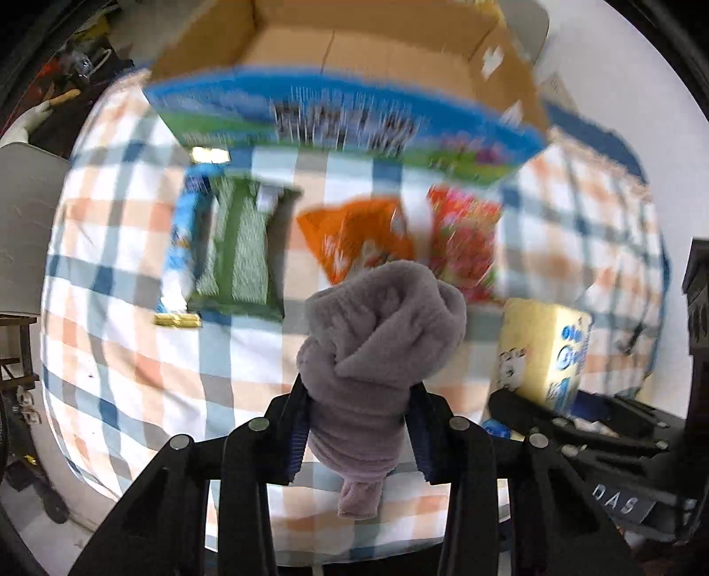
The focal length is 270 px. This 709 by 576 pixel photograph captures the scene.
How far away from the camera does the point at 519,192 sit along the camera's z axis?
0.276 meters

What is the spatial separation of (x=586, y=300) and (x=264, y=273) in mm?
412

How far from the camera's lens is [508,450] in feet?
0.214

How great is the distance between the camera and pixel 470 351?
256mm

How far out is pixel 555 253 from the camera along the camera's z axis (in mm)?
281

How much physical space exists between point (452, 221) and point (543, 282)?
0.146 metres

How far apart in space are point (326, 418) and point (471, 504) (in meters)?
0.066

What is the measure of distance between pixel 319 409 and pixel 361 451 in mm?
26

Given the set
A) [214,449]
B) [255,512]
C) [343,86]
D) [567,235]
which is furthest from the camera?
[567,235]

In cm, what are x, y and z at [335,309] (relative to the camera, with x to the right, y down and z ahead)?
(-0.8, 0.3, 9.8)

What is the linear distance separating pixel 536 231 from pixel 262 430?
0.350 meters

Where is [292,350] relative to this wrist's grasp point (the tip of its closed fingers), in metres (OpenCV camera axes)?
(-0.054, 0.007, 0.094)

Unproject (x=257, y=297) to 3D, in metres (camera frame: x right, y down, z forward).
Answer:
(-0.082, -0.003, 0.214)

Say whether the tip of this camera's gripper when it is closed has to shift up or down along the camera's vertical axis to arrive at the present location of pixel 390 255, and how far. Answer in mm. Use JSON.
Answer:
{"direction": "up", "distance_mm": 71}

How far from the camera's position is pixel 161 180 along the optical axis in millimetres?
207

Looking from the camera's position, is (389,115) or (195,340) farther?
(195,340)

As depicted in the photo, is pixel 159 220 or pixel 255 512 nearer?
pixel 255 512

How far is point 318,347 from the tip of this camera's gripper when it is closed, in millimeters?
36

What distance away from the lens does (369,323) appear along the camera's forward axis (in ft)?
0.313

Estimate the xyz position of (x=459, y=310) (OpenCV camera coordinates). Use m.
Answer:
(0.038, 0.004, 0.096)

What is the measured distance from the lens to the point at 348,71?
0.245m

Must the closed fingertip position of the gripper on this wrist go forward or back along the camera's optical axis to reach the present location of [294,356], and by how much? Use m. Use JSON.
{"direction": "forward", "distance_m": 0.094}

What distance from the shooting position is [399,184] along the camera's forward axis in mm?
248

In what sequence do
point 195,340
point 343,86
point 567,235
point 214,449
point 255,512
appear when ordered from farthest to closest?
point 567,235
point 195,340
point 343,86
point 214,449
point 255,512

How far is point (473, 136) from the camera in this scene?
16.8cm

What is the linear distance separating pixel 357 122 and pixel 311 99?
4.3 cm
